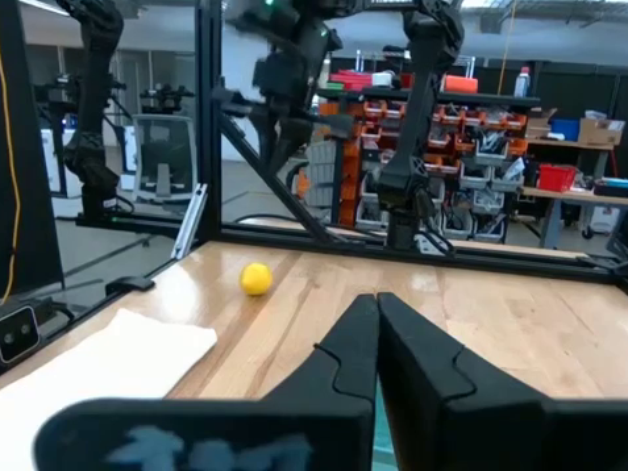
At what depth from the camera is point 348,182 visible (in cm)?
275.6

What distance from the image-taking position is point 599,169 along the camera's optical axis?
329.4 centimetres

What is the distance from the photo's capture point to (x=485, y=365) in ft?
0.215

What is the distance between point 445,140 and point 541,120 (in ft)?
5.447

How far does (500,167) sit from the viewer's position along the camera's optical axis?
7.139 ft

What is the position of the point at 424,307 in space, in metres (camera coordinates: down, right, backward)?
(0.098, 0.152, -0.580)

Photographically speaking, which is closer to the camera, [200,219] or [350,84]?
[200,219]

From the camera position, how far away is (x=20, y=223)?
7.577ft

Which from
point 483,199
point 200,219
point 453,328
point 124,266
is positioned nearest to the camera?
point 453,328

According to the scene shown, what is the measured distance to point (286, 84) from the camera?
0.485 meters

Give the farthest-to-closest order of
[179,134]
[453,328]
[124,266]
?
[179,134]
[124,266]
[453,328]

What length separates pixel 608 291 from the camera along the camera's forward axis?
0.662 metres

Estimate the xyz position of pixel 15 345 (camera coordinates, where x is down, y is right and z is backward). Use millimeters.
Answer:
(104, -281, -411)

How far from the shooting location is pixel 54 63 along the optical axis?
413.7 cm

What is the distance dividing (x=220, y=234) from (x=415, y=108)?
42.0 cm

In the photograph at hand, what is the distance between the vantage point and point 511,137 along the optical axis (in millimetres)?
2141

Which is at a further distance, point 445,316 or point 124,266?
point 124,266

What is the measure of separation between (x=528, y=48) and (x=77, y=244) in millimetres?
4304

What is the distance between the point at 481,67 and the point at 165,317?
4.160 metres

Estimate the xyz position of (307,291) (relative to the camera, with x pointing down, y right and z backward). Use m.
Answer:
(0.080, -0.009, -0.613)

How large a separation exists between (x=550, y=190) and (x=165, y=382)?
2298 mm

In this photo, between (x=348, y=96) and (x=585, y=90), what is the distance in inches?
98.14

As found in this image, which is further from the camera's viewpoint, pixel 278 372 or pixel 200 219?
pixel 200 219
